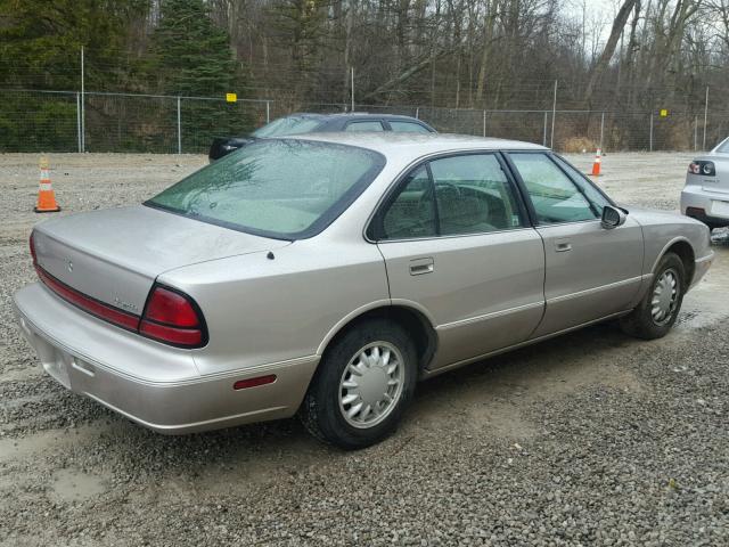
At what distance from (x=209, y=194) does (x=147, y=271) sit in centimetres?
105

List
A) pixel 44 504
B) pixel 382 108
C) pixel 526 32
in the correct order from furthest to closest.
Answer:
pixel 526 32
pixel 382 108
pixel 44 504

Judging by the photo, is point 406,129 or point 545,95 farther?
point 545,95

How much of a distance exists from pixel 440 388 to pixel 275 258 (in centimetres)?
177

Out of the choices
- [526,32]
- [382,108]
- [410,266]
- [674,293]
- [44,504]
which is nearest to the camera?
[44,504]

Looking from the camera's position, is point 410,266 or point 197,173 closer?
point 410,266

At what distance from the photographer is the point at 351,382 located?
139 inches

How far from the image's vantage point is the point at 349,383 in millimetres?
3523

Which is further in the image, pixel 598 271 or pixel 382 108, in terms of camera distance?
pixel 382 108

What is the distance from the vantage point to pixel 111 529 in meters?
2.95

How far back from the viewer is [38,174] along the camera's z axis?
15664mm

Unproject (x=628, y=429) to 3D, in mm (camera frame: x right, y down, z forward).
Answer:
(1428, 842, 4043)

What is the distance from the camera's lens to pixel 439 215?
3941mm

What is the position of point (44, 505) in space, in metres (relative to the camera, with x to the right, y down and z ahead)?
(-1.32, 0.96, 3.08)

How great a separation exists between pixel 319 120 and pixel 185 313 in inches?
342

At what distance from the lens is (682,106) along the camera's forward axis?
120ft

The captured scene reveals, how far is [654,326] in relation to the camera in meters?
5.52

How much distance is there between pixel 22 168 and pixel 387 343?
16.0 m

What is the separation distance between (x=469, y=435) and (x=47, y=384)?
2.40 metres

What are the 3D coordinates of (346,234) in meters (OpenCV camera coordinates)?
(-0.08, -0.18, 3.49)

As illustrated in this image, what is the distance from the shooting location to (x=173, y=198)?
13.5ft

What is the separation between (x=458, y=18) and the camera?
109 ft

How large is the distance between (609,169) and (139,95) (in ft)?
48.2
